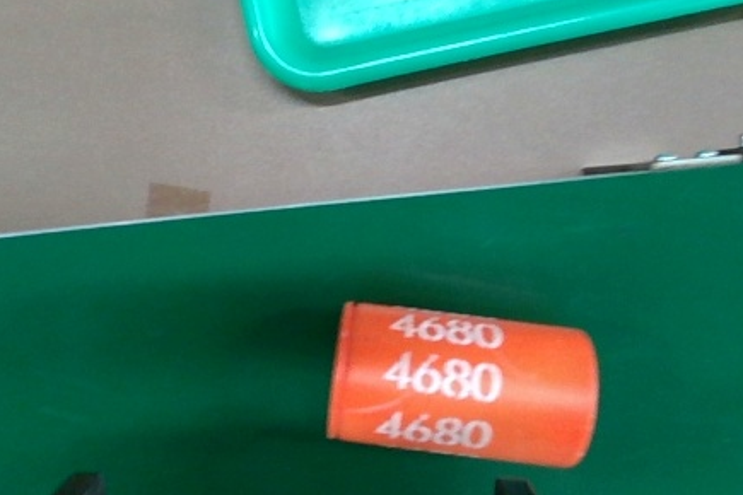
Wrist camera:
Q: For my lab report, what is the width of the cylinder in millimeters?
A: about 37 mm
Q: Determine the length of the cylinder. Use millimeters.
A: about 69 mm
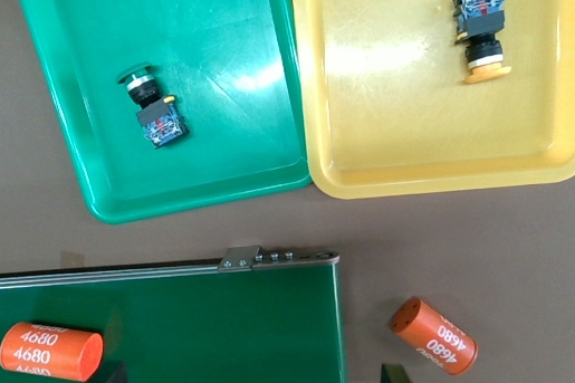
Q: For my lab report, what is the width of the orange cylinder in millimeters?
A: about 46 mm
